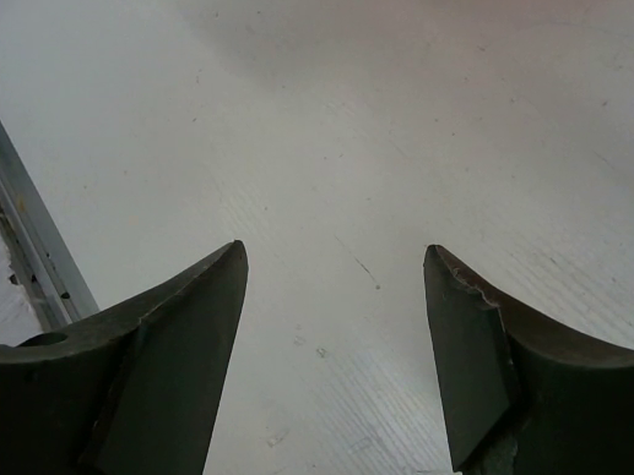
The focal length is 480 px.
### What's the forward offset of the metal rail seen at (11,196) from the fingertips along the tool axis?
About 6.5 inches

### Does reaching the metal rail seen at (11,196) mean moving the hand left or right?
Left

